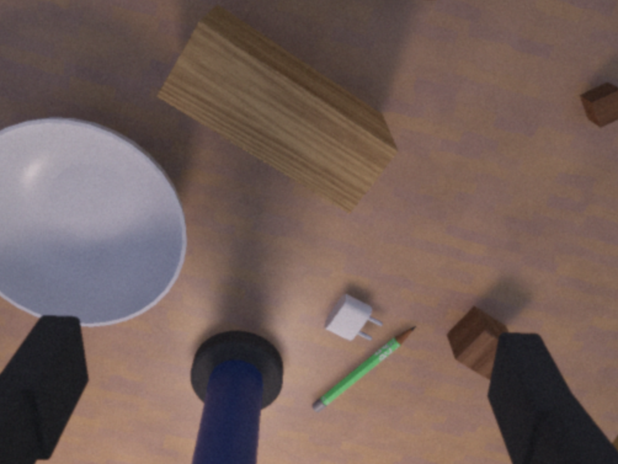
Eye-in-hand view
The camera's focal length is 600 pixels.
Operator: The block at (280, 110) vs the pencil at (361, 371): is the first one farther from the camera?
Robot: no
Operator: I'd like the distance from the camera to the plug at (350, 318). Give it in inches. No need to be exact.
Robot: around 22 inches
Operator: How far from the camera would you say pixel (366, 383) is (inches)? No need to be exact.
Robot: around 24 inches
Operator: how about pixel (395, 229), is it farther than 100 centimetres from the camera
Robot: no
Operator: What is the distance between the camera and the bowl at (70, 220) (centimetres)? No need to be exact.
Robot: around 52 centimetres
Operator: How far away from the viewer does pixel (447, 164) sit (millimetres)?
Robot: around 507 millimetres
